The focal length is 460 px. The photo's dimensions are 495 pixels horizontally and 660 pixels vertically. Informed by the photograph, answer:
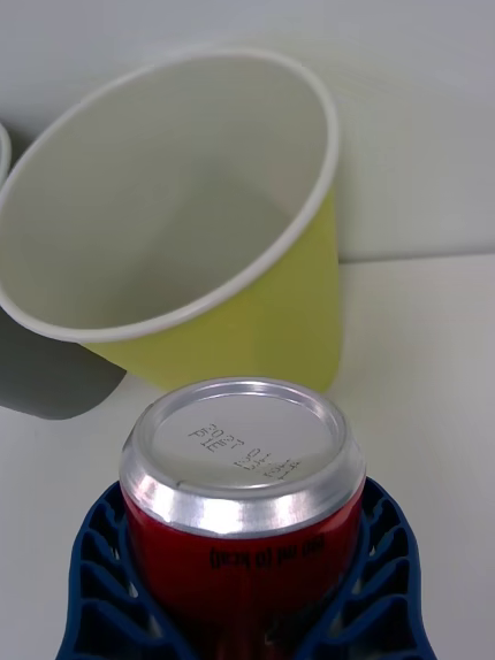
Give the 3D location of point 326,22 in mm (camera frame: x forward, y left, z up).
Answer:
(259, -46, 178)

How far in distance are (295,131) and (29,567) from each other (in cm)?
41.7

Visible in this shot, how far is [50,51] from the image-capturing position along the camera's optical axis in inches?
11.71

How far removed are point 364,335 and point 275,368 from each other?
16.2 cm

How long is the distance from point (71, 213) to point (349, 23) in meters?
0.215

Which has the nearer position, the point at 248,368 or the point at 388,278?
the point at 248,368

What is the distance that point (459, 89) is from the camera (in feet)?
0.940

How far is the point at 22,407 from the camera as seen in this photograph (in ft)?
1.327

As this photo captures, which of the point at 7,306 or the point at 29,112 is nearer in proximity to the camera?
the point at 7,306

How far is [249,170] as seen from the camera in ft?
1.126

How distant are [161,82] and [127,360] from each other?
0.192 m

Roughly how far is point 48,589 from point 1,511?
0.095m

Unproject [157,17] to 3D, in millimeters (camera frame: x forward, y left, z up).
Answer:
(268, 54, 188)

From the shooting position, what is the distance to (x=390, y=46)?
267mm

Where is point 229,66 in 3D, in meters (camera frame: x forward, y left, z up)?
(0.278, 0.011, 0.164)

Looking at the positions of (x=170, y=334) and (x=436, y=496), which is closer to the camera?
(x=170, y=334)

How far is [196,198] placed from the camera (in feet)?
1.229

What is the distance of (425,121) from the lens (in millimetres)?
310

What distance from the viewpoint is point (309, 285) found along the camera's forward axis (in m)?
0.236

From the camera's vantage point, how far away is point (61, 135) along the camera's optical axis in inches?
11.79

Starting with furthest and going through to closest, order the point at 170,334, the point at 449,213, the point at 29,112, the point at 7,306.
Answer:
the point at 449,213, the point at 29,112, the point at 7,306, the point at 170,334

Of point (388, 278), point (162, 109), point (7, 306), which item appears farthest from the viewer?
point (388, 278)

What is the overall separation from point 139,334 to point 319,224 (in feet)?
0.309
